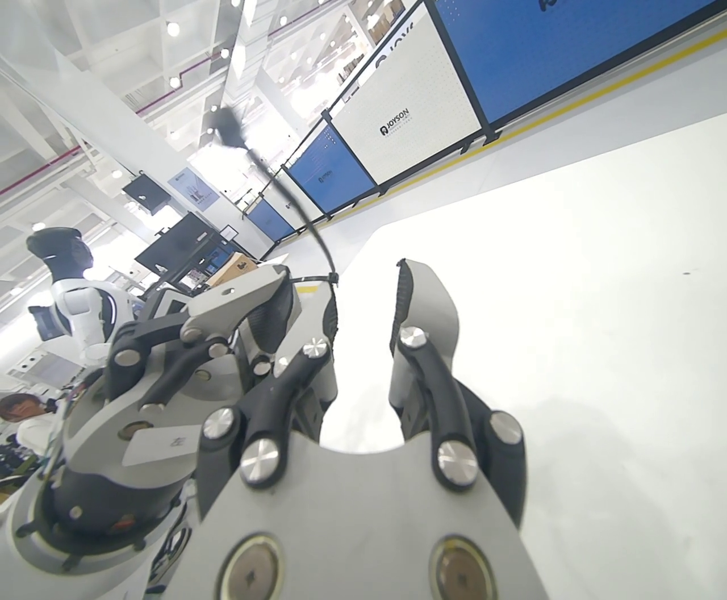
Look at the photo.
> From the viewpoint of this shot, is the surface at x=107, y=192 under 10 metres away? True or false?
True.
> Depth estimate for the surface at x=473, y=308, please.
0.31 metres.
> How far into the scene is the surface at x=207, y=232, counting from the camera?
4.17 metres.
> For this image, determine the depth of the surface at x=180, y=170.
4.49 metres.
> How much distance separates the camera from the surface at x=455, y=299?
0.34 metres.
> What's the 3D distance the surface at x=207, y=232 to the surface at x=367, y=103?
3.31 metres.
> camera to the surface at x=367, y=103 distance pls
2.35 metres.
